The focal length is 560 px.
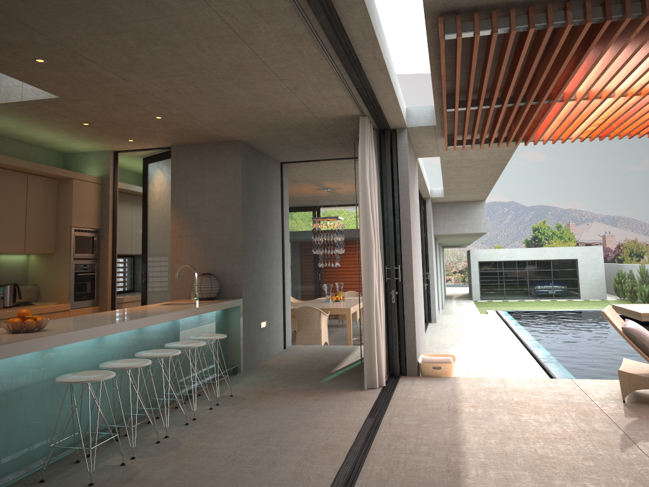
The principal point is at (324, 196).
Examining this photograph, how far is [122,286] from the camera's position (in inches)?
372

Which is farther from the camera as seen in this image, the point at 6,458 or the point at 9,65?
the point at 9,65

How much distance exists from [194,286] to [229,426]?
100 inches

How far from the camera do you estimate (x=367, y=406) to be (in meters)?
5.17

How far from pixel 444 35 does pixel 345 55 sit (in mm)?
885

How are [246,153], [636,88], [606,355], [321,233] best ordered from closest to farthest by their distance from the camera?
[636,88] < [246,153] < [606,355] < [321,233]

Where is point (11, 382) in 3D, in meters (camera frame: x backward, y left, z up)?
(-3.57, 2.00, -1.18)

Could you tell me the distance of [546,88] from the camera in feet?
16.1

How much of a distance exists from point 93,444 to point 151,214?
420 cm

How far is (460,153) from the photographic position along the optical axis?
873 cm

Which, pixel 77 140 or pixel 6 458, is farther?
pixel 77 140

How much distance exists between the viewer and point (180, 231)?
739 centimetres

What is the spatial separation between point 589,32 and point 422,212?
11.0m

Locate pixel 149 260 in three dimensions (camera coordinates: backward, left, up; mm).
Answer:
(-8029, 2503, -924)

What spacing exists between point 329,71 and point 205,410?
3282 mm

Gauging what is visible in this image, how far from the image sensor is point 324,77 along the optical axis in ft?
16.2

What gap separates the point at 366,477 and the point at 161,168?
557 centimetres

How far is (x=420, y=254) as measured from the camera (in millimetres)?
8533

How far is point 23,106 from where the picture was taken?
5.58m

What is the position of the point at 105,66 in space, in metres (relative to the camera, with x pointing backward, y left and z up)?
(-4.52, 1.77, 1.05)

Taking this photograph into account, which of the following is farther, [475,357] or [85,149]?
[475,357]

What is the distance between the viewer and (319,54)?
14.4ft

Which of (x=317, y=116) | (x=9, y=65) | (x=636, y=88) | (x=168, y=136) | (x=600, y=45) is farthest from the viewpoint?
(x=168, y=136)
